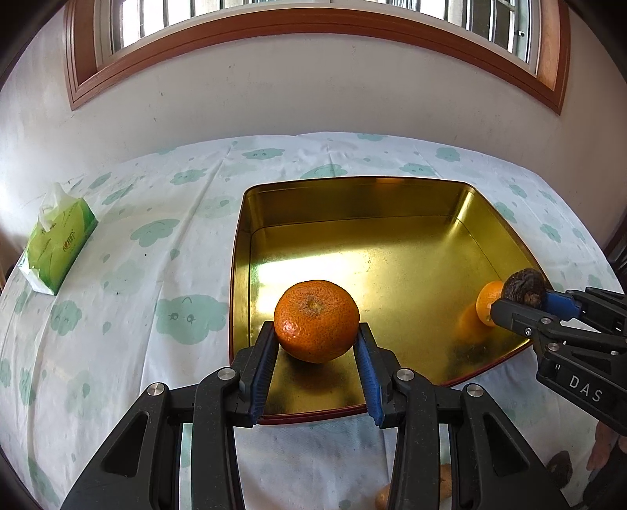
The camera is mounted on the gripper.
Q1. What depth does the camera see the gold metal tray @ (352, 243) at?
Options: 5.0 cm | 8.2 cm | 21.8 cm | 13.4 cm
A1. 21.8 cm

Q2. What's the camera's distance to pixel (114, 267)?
Options: 19.6 cm | 40.4 cm | 4.6 cm | 9.5 cm
A2. 19.6 cm

Q3. which is nearer, pixel (186, 180) or pixel (492, 124)
Options: pixel (186, 180) | pixel (492, 124)
A3. pixel (186, 180)

